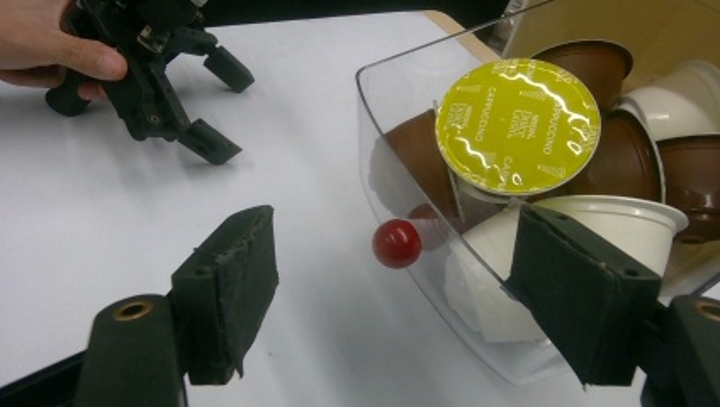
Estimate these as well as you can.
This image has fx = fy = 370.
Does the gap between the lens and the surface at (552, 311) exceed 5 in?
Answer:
Nope.
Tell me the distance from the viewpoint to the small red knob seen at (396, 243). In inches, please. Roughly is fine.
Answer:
~5 in.
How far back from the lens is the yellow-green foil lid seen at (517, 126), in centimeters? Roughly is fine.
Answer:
~12 cm.
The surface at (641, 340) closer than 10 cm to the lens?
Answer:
Yep.
